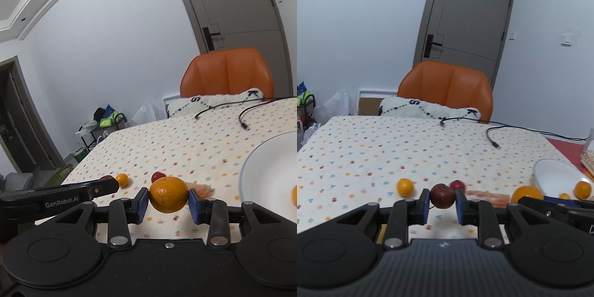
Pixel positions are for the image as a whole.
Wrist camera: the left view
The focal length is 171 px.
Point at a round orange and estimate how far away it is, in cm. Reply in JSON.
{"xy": [168, 195], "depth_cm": 12.6}
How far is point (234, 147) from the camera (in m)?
0.288
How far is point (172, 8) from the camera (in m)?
1.192
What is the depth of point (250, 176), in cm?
18.2
